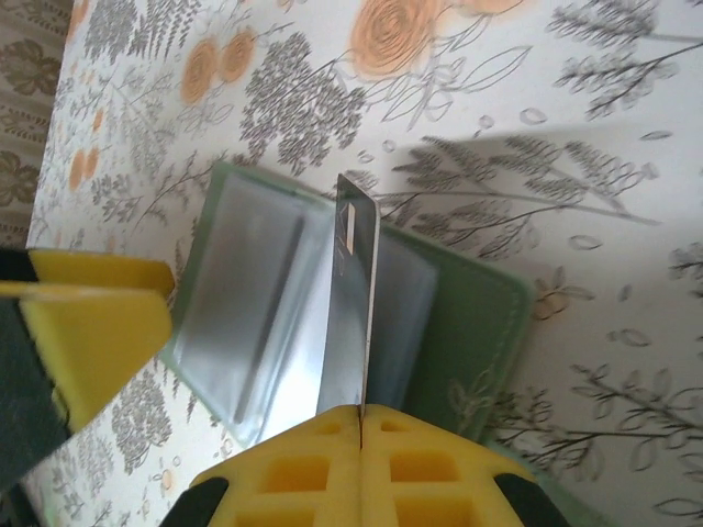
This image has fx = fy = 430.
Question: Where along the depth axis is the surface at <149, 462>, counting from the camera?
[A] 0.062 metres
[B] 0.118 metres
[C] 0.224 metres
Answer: C

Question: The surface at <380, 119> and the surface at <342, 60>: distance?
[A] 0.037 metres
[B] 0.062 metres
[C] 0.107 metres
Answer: A

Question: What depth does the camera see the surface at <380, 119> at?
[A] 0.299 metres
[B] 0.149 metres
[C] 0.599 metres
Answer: B

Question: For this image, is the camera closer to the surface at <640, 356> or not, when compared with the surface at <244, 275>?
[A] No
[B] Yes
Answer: B

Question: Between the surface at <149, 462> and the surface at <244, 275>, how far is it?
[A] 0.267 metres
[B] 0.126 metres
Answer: B

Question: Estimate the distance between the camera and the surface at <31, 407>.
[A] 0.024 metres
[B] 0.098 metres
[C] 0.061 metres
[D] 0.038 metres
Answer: B

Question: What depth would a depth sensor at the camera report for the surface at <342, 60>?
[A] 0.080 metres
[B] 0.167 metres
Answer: B

